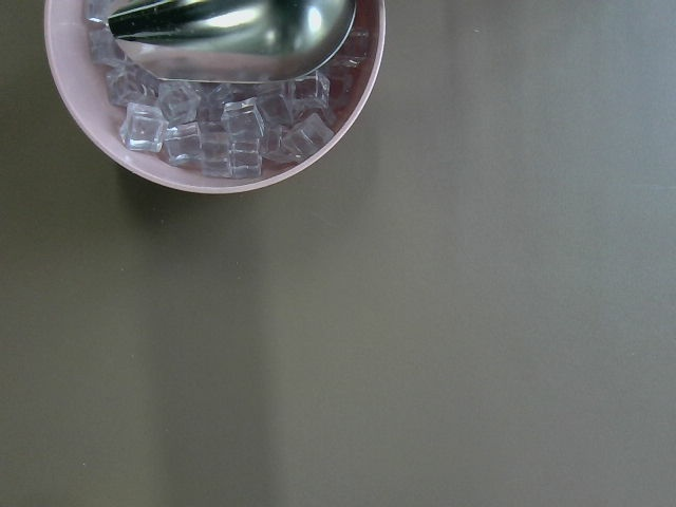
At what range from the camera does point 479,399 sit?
15.47 inches

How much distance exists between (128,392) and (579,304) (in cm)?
36.8

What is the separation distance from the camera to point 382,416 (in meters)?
0.39

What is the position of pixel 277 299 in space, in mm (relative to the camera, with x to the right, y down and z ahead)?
(-49, 38, 389)

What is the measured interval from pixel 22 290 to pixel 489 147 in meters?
0.39

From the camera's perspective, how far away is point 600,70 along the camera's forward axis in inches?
15.25

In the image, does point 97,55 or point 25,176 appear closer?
point 97,55

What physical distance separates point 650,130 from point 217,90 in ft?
1.10

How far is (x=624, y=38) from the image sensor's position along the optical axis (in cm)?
38.7

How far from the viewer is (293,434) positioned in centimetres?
39.2

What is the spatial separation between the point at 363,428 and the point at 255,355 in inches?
4.14

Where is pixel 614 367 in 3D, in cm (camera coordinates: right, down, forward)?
(22.2, 9.3, 39.3)

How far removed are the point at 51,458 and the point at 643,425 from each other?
479 mm

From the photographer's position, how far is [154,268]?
0.39 m

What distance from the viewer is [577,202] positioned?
1.278ft

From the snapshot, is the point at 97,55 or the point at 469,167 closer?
the point at 97,55

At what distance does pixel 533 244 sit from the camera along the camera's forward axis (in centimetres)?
39.0

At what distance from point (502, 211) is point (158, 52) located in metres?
0.27

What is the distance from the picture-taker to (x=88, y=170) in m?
0.39

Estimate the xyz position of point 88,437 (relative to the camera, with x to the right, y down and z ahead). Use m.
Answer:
(-0.201, 0.149, 0.390)

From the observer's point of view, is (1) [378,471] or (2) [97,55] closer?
(2) [97,55]
